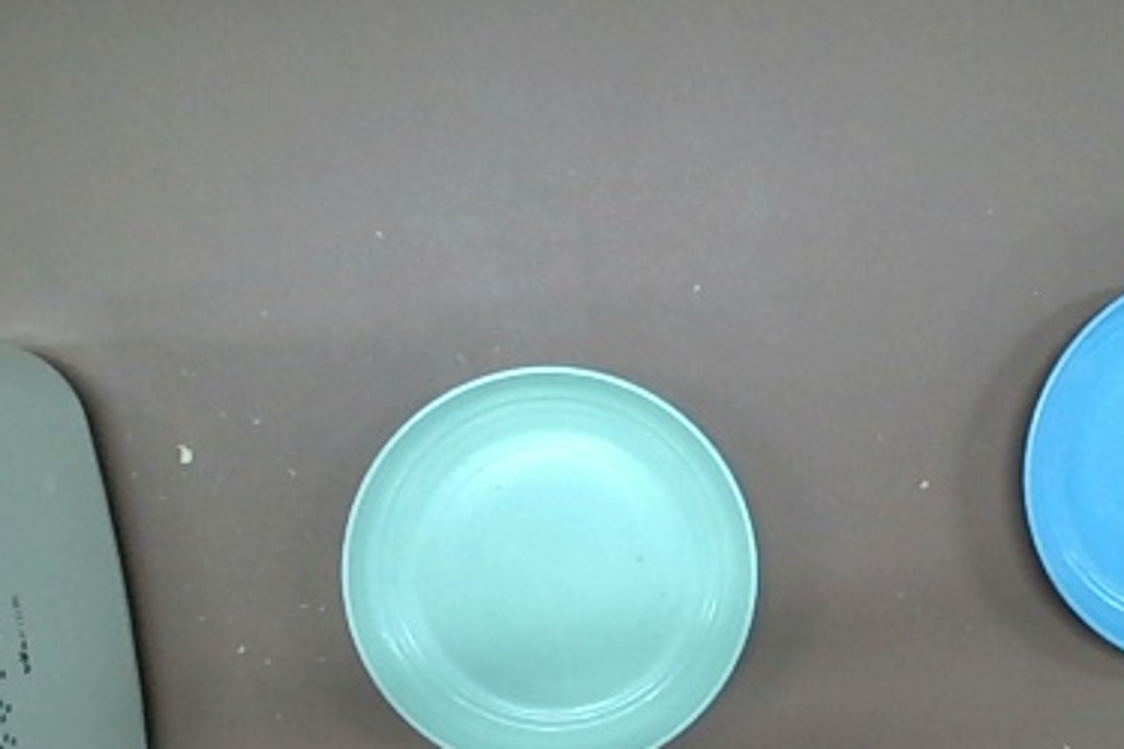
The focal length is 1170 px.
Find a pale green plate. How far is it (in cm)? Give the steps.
Pixel: (551, 570)
Opposite edges: (404, 425), (695, 717)
Apparent size = √((695 - 404)² + (717 - 425)²) = 412 px
Actual size ≈ 19.9 cm
Depth = focal length × actual size / apparent size = 1170 × 19.9 / 412 = 56.5 cm
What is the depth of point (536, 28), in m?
0.556
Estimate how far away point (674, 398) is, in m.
0.576
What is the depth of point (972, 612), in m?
0.587
